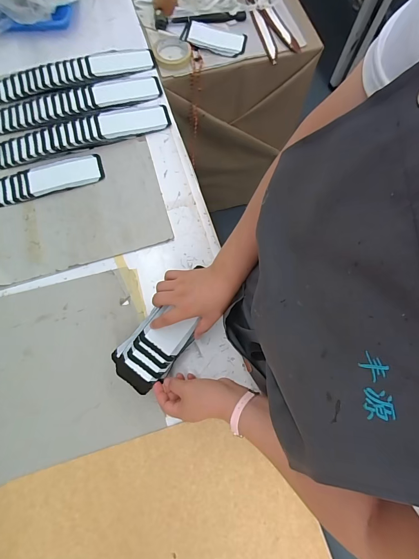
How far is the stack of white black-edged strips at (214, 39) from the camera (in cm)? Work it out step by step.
Edges: (182, 32), (244, 50)
True span ~ 16.8 cm
Span in the image = sqrt((244 - 182)**2 + (50 - 32)**2) = 65 px
Focal length ~ 300 px
Depth = focal length * true span / span in the image = 300 * 16.8 / 65 = 77.5 cm
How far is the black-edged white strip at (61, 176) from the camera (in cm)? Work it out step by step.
Edges: (28, 184), (101, 166)
True span ~ 16.4 cm
Span in the image = sqrt((101 - 28)**2 + (184 - 166)**2) = 75 px
Depth = focal length * true span / span in the image = 300 * 16.4 / 75 = 65.6 cm
